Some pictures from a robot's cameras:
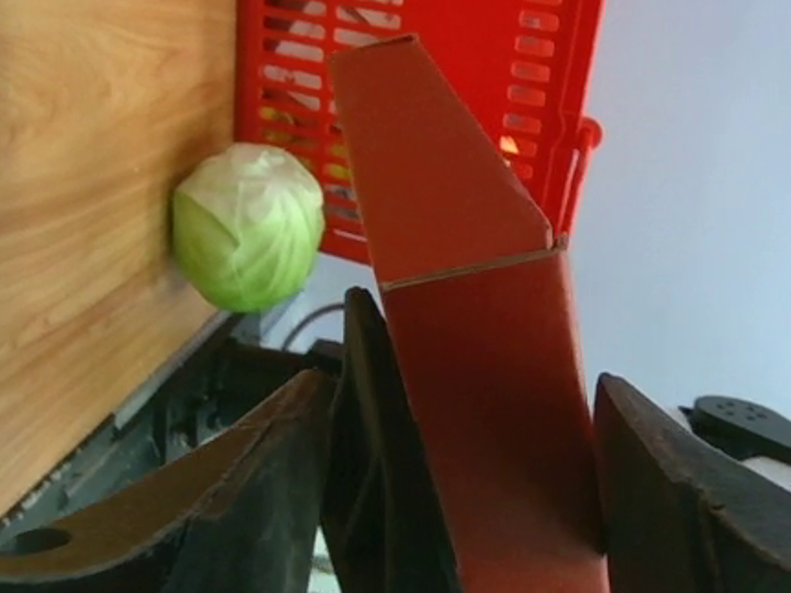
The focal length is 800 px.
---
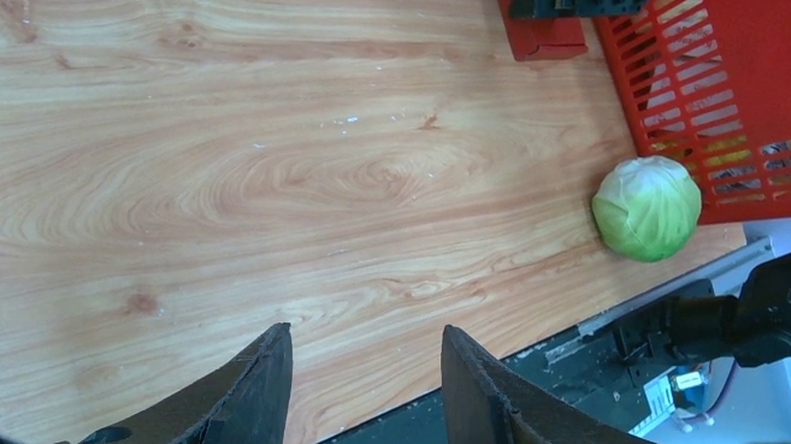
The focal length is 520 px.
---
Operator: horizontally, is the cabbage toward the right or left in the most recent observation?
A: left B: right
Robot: B
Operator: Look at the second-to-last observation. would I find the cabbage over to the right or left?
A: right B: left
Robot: B
